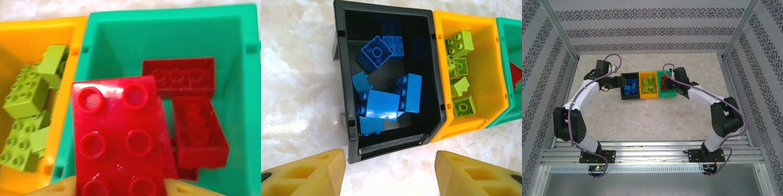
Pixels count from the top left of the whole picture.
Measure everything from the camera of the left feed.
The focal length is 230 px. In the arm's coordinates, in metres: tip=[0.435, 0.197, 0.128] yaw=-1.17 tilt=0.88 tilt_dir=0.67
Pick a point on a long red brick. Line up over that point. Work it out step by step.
Long red brick: at (121, 148)
Where the gripper would land: (121, 189)
Error right in the image ≈ 0.006 m
Error up in the image ≈ 0.013 m
Image right, in the arm's axes = (cos(yaw), sin(yaw)) = (cos(-1.17), sin(-1.17)) = (0.390, -0.921)
Image up, in the arm's axes = (-sin(yaw), cos(yaw)) = (0.921, 0.390)
Move = error right × image right + error up × image up = 0.006 × (0.390, -0.921) + 0.013 × (0.921, 0.390) = (0.014, 0.000) m
Target = tip + move = (0.435, 0.197) + (0.014, 0.000) = (0.449, 0.197) m
Distance to move = √(0.014² + 0.000²) = 0.014 m
Lined up before moving (within 0.02 m)? 0.014 < 0.02, so yes
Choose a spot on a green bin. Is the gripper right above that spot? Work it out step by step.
Green bin: at (166, 33)
Where the gripper would land: (121, 189)
Error right in the image ≈ 0.022 m
Error up in the image ≈ 0.110 m
Image right, in the arm's axes = (cos(yaw), sin(yaw)) = (cos(-1.17), sin(-1.17)) = (0.390, -0.921)
Image up, in the arm's axes = (-sin(yaw), cos(yaw)) = (0.921, 0.390)
Move = error right × image right + error up × image up = 0.022 × (0.390, -0.921) + 0.110 × (0.921, 0.390) = (0.110, 0.023) m
Target = tip + move = (0.435, 0.197) + (0.110, 0.023) = (0.545, 0.220) m
Distance to move = √(0.110² + 0.023²) = 0.112 m
Lined up (within 0.02 m)? 0.112 ≥ 0.02, so no
